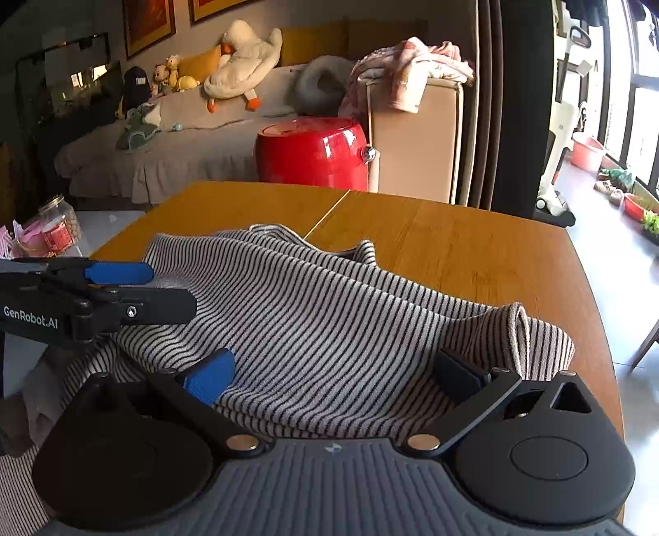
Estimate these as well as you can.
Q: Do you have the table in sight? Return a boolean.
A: True
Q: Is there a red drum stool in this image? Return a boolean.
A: True
